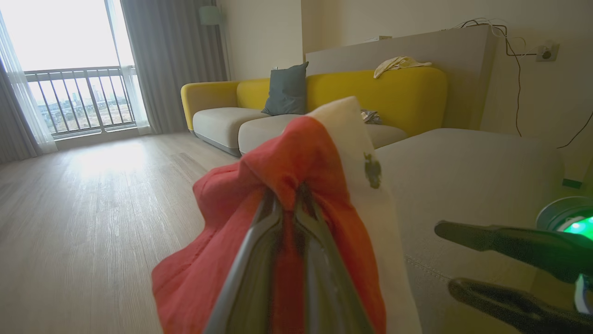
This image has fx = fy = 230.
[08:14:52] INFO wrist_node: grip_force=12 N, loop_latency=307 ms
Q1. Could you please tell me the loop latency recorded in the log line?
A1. 307 ms

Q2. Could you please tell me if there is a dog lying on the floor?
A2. No, there is no dog on the floor.

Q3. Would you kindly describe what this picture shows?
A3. A gripper holds up a red and white piece of fabric in a living room with a yellow and grey sofa, a wooden floor and a bright window with a railing outside.

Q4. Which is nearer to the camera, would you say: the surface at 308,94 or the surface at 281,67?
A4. the surface at 308,94

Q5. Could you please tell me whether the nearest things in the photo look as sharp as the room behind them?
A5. No, the cloth and gripper jaws up close look softer and blurrier than the room behind.

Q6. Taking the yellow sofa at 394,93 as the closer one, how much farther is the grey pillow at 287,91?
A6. 0.54 metres

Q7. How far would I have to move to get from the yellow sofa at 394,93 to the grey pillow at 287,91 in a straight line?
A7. 0.85 metres

